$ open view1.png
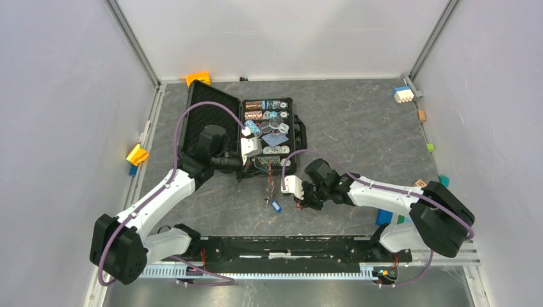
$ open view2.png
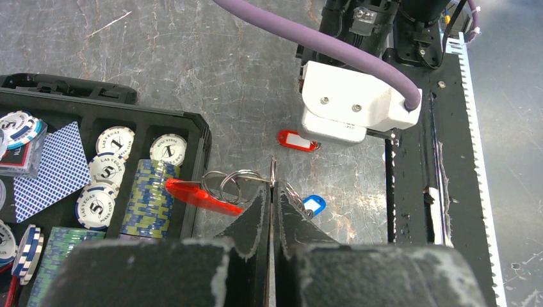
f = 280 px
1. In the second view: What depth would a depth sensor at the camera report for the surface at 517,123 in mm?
389 millimetres
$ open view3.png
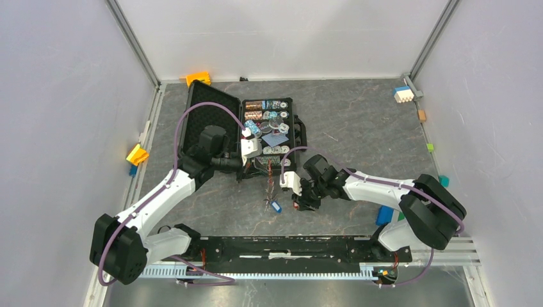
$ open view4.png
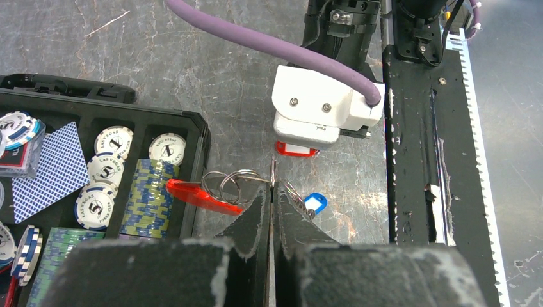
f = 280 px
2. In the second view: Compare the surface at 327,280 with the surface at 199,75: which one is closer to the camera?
the surface at 327,280
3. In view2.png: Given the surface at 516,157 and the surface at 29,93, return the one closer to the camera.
the surface at 29,93
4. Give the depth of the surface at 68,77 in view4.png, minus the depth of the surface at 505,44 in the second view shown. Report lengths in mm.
-95 millimetres
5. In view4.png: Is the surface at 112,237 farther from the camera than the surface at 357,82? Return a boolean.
true
